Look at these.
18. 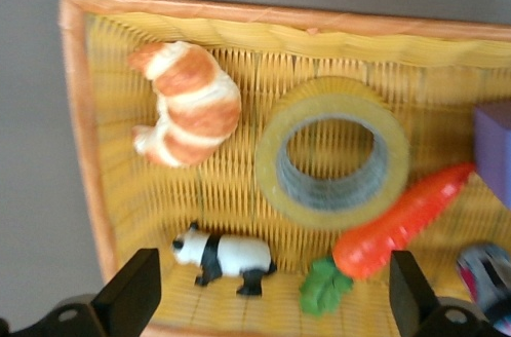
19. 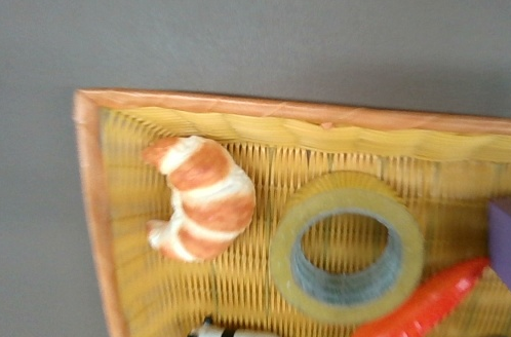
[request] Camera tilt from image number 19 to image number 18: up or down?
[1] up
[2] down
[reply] 2
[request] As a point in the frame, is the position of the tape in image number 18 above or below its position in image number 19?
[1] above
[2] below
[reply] 1
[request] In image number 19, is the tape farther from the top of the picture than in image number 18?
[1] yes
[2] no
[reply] 1
